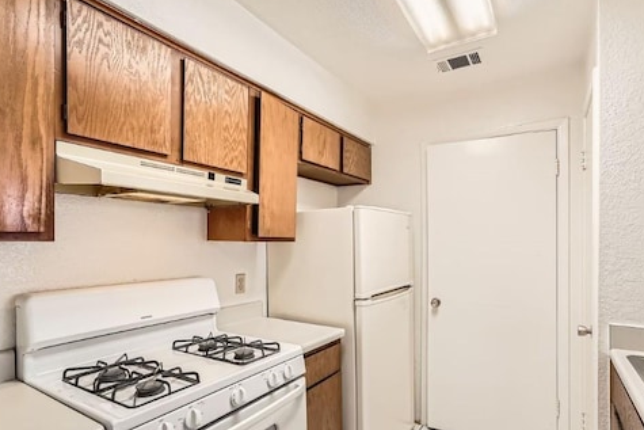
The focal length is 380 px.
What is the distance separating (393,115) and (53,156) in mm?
2211

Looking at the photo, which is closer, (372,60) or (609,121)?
(609,121)

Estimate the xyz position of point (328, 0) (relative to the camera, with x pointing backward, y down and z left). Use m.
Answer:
(-1.71, -0.92, -0.04)

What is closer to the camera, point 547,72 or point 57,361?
point 57,361

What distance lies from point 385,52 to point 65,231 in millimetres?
1732

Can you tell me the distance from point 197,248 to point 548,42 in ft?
6.87

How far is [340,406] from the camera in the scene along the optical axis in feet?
6.27

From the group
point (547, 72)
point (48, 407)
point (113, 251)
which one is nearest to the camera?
point (48, 407)

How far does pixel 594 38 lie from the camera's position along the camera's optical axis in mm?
1705

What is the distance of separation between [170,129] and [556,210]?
2122 mm

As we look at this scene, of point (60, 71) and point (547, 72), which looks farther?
point (547, 72)

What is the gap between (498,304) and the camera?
233 cm

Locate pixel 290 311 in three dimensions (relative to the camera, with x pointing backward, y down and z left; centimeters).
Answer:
(-220, 57, 18)

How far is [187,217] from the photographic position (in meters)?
1.89

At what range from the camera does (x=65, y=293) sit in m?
1.36

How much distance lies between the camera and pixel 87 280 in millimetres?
1501

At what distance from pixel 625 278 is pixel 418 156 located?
1594mm

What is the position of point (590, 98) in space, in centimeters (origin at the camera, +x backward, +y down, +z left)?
(-183, -57, -133)

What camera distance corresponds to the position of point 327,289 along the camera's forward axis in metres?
2.06

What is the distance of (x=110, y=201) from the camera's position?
1.60 meters

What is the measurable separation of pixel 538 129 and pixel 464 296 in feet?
3.76

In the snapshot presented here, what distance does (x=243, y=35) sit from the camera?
182cm

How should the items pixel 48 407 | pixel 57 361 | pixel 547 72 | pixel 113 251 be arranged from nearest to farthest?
1. pixel 48 407
2. pixel 57 361
3. pixel 113 251
4. pixel 547 72
